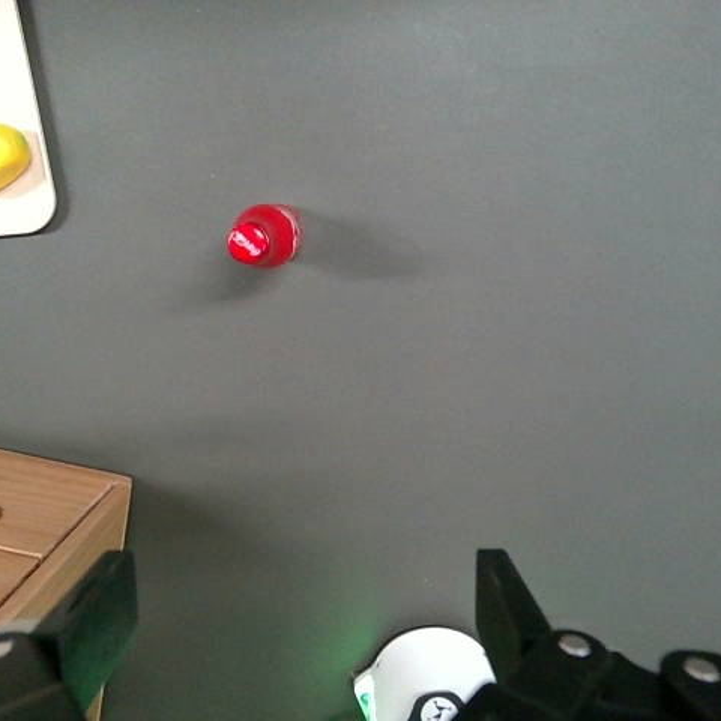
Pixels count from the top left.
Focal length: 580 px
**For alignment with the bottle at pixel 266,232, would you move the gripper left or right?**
left

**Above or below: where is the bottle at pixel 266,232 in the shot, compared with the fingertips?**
above

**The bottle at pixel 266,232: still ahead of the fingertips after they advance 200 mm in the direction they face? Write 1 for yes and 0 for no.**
1

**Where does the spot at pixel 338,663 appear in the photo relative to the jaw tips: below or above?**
below

